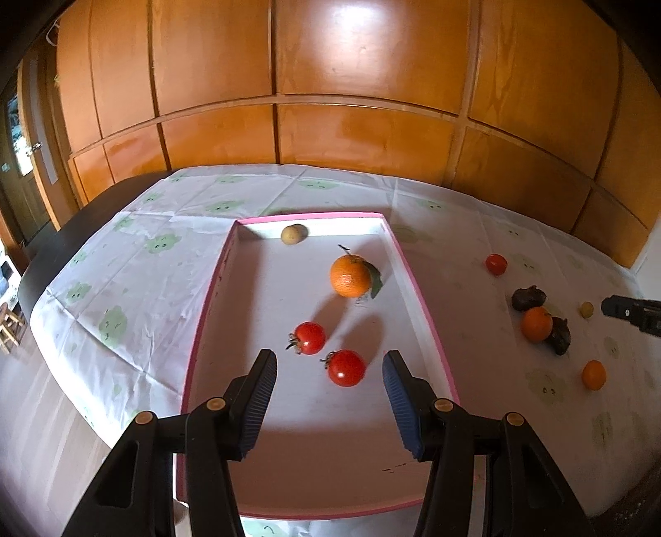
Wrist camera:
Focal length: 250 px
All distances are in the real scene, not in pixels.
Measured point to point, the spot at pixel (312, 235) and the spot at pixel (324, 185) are sixteen centimetres apart.
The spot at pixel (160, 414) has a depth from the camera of fifteen centimetres.
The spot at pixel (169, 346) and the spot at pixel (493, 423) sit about twenty-five centimetres from each other.
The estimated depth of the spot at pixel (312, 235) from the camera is thirty-one centimetres.
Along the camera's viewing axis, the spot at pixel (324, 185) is forty-two centimetres out.
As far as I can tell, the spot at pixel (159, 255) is twenty-nine centimetres from the camera.
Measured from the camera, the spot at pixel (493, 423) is six centimetres away.
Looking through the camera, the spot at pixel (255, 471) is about thirteen centimetres away.
